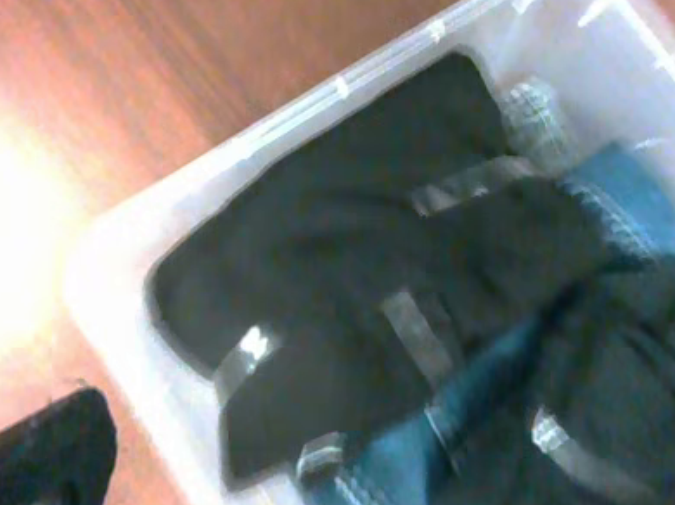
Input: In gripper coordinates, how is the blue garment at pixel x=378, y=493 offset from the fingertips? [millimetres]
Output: 1 left; 149 down; 106 forward
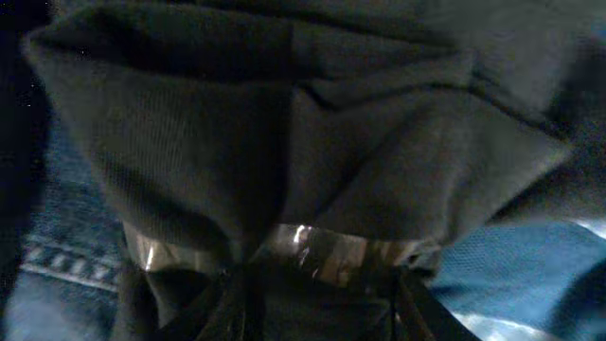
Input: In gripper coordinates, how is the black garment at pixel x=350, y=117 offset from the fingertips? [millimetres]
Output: 14 right; 49 up; 11 forward
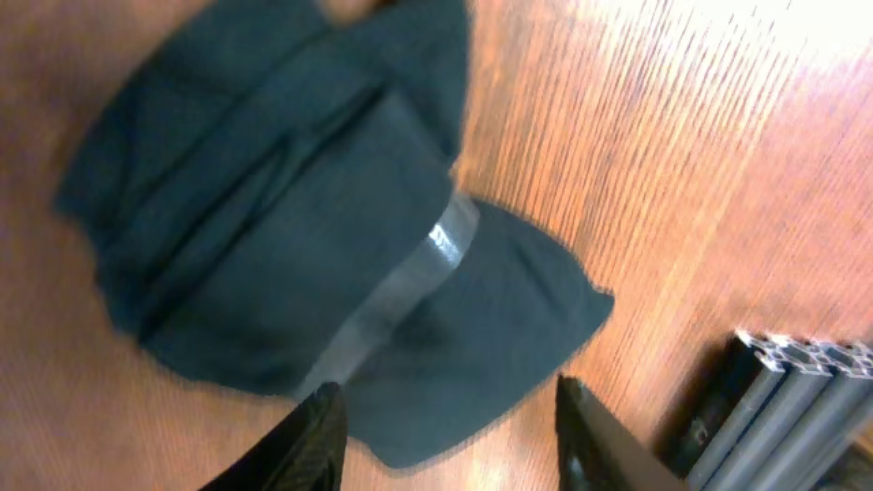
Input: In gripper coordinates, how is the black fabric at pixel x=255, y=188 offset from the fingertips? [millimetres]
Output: 50 left; 34 up; 47 forward
